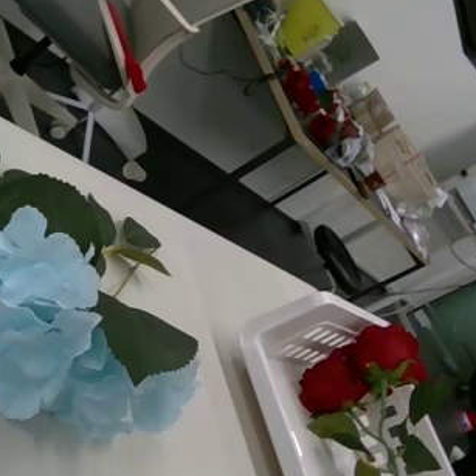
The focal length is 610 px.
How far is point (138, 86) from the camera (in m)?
1.48
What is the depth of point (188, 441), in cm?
51.8
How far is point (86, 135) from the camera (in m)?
2.19
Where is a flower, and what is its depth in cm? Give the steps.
Position in the image: (334, 383)
Edge pixels: (302, 404), (354, 371)
Size in the image = √((354 − 302)² + (404 − 371)²) = 62 px
Real size ≈ 7.3 cm
Distance from the camera = focal length × real size / size in the image = 610 × 7.3 / 62 = 71.8 cm
